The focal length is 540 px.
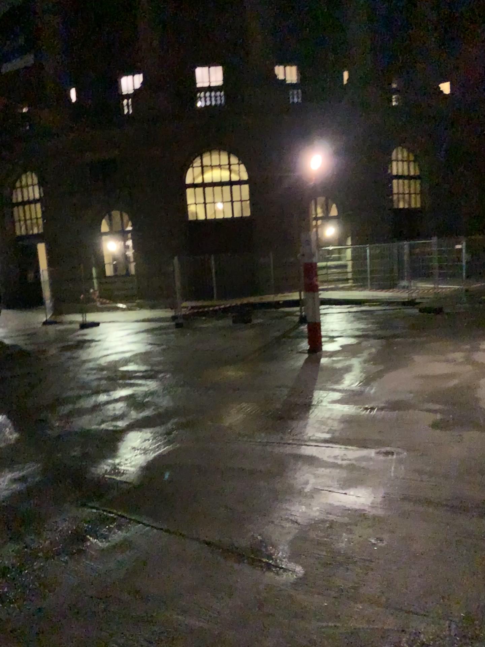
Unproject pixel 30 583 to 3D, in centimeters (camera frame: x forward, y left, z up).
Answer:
(252, 99, -125)

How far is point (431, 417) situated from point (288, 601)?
2.88 m

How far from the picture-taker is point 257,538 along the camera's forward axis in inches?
111

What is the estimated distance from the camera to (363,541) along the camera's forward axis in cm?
274

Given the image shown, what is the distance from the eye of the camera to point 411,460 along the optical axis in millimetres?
3822

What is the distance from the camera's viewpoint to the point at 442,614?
2148 millimetres

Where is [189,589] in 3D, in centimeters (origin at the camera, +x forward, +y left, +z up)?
(242, 23, -122)

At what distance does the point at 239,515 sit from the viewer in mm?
3102

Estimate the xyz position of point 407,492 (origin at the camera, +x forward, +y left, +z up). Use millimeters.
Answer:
(3299, -1012, -1080)

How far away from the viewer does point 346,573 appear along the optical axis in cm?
246

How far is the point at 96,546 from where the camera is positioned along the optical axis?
2838mm

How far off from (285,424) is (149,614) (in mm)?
2740

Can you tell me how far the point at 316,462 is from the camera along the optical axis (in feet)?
12.8

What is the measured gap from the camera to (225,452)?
422cm
